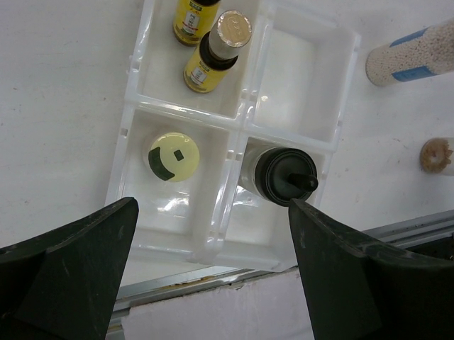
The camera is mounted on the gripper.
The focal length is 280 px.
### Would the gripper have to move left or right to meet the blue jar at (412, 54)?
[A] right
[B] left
A

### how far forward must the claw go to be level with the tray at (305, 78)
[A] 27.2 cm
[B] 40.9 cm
A

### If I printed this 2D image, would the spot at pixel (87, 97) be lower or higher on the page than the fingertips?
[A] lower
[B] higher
B

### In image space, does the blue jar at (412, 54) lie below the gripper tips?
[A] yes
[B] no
B

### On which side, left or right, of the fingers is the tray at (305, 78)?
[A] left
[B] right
B

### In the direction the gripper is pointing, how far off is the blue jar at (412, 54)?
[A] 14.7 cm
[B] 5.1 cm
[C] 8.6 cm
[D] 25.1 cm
D

